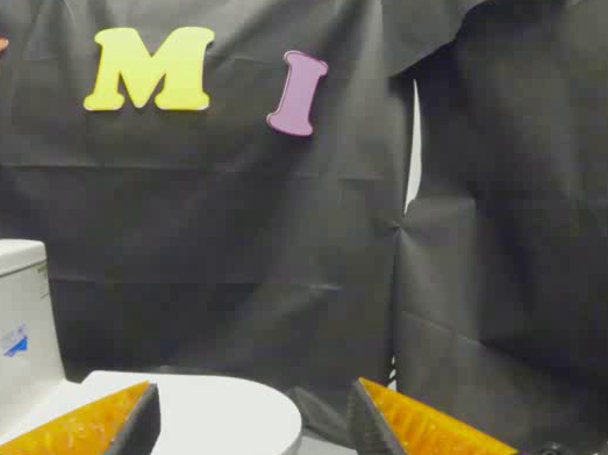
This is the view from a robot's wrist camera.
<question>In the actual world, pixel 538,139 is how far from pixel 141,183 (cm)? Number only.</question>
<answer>105.8</answer>
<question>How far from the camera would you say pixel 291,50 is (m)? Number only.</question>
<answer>1.120</answer>
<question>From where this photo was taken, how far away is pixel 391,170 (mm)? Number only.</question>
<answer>1150</answer>
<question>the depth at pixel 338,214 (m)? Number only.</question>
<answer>1.228</answer>
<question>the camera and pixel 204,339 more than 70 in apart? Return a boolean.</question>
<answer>false</answer>
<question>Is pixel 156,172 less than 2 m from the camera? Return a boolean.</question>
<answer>true</answer>
